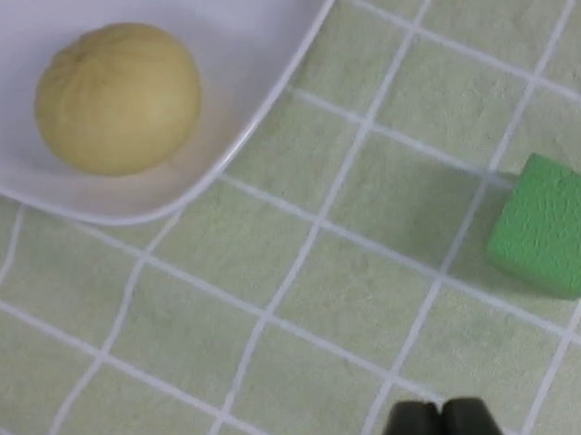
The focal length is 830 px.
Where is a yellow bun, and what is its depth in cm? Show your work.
Location: (118, 98)
Edges: (38, 125), (198, 76)
Apparent size = √((198 - 38)² + (125 - 76)²) = 167 px
Real size ≈ 5.5 cm
Distance = focal length · real size / apparent size = 830 · 5.5 / 167 = 27.3 cm
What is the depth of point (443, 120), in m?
0.307
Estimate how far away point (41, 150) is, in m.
0.311
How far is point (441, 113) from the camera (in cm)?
30.8
